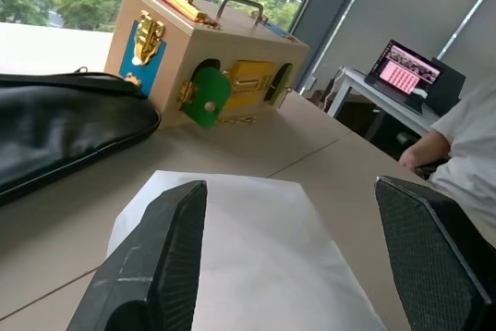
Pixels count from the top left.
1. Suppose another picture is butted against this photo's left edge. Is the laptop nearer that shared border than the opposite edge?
no
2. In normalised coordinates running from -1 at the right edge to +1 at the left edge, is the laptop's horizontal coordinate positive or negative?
negative
